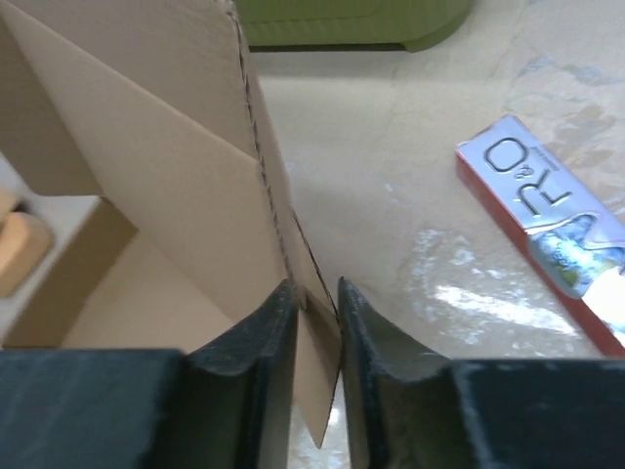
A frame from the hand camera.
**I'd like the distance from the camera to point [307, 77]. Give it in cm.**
41.4 centimeters

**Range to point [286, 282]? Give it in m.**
0.137 meters

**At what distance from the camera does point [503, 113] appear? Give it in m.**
0.321 meters

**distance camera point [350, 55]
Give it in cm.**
40.0 centimeters

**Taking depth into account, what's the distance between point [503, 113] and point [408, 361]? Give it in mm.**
311 millimeters

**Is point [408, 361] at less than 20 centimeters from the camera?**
Yes

